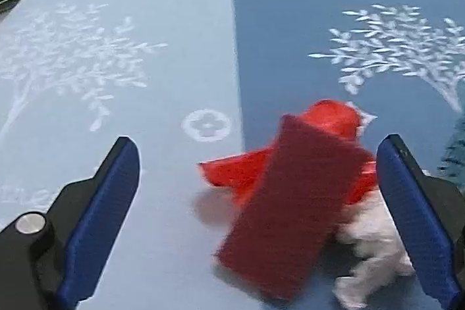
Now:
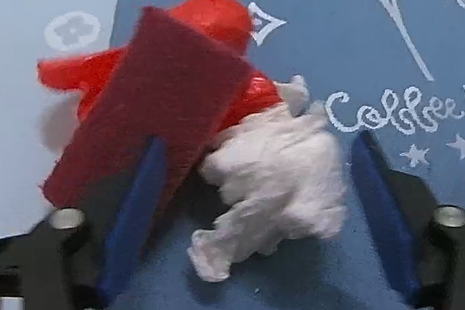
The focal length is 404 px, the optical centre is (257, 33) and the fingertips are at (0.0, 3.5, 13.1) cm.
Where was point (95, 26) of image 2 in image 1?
[227, 122]
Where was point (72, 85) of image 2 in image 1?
[233, 178]
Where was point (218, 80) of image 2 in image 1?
[347, 169]
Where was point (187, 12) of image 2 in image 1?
[315, 118]
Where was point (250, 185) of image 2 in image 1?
[376, 246]
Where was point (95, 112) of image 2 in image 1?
[255, 197]
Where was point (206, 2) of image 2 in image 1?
[326, 108]
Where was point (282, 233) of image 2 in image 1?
[397, 273]
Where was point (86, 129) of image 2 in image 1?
[249, 210]
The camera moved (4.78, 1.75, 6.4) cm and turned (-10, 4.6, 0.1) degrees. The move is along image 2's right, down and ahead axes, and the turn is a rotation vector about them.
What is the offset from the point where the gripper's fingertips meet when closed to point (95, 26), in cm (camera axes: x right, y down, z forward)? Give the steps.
Match in image 1: (227, 122)
Lens distortion: too large to triangulate
Depth by eye ≈ 21.6 cm
Right of the camera ≈ -9.2 cm
Down from the camera ≈ -0.4 cm
From the fingertips = (right, down, depth) - fingertips = (-9.2, -0.4, 21.6) - (0.0, 3.5, 13.1) = (-9.2, -3.9, 8.5) cm
Is that point where the fingertips would close? no
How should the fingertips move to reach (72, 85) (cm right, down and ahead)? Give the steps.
Match in image 1: (233, 178)
Lens distortion: too large to triangulate
Depth by eye ≈ 14.7 cm
Right of the camera ≈ -7.3 cm
Down from the camera ≈ 2.0 cm
From the fingertips = (right, down, depth) - fingertips = (-7.3, 2.0, 14.7) - (0.0, 3.5, 13.1) = (-7.3, -1.5, 1.6) cm
Is that point where the fingertips would close? no
